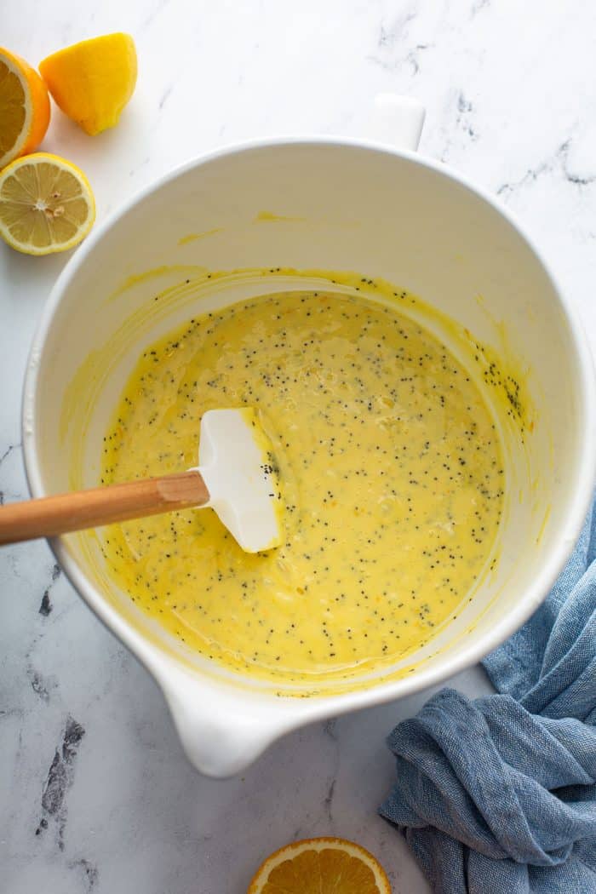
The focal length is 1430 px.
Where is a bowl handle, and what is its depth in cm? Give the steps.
Location: (396, 121)
Endpoints: (373, 108), (420, 134)
Span in the image = sqrt((420 - 373)^2 + (134 - 108)^2) = 54 px
Actual span: about 2.6 cm
Depth = focal length * actual span / span in the image = 1430 * 2.6 / 54 = 68.9 cm
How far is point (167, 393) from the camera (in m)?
0.787
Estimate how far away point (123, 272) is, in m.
0.729
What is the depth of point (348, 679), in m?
0.740
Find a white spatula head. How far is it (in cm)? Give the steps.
Location: (241, 477)
Endpoints: (221, 410), (260, 552)
Span in the image = sqrt((260 - 221)^2 + (552 - 410)^2) = 147 px
Actual span: about 7.7 cm
Depth = focal length * actual span / span in the image = 1430 * 7.7 / 147 = 74.9 cm
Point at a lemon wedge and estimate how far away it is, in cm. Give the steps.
Location: (93, 79)
Endpoints: (65, 113), (128, 34)
Span in the image = sqrt((128 - 65)^2 + (113 - 34)^2) = 101 px
Actual span: about 5.6 cm
Depth = focal length * actual span / span in the image = 1430 * 5.6 / 101 = 79.3 cm
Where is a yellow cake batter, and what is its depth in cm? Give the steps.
Location: (338, 485)
Endpoints: (303, 681), (322, 292)
Span in the image = sqrt((322 - 303)^2 + (681 - 292)^2) = 389 px
Actual span: about 21.0 cm
Depth = focal length * actual span / span in the image = 1430 * 21.0 / 389 = 77.2 cm
